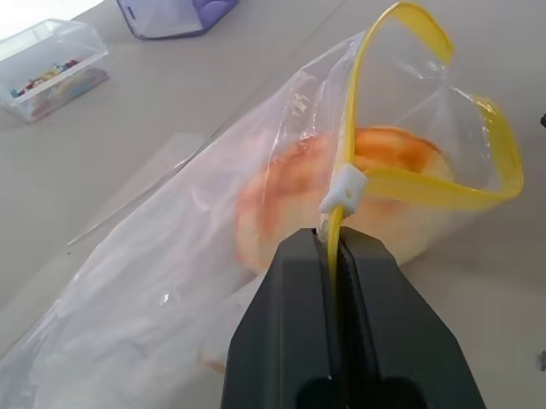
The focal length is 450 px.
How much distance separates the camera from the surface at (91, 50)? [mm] 430 millimeters or so.
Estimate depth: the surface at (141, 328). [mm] Approximately 197 millimeters.
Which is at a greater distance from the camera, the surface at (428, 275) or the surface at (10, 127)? The surface at (10, 127) is more distant.
